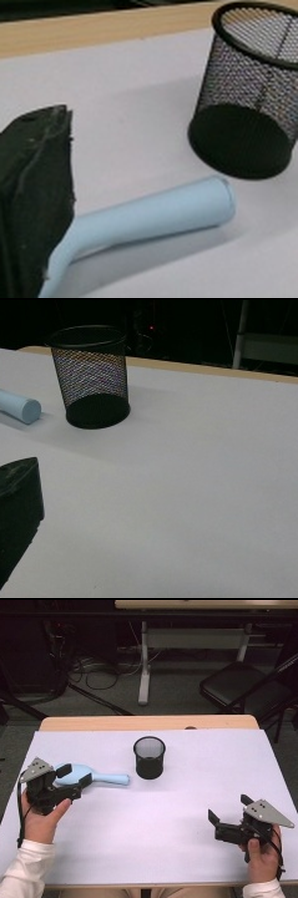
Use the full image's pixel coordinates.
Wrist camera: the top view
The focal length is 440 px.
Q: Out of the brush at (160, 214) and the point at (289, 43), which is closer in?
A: the brush at (160, 214)
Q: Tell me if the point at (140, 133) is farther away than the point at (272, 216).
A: yep
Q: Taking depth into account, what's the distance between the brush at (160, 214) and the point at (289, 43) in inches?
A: 6.6 in
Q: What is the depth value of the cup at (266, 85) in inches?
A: 10.3 in
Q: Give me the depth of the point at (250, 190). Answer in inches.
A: 12.1 in
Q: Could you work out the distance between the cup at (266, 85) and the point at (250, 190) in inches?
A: 3.2 in
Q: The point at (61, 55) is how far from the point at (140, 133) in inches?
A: 4.8 in
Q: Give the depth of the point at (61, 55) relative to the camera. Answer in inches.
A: 15.8 in
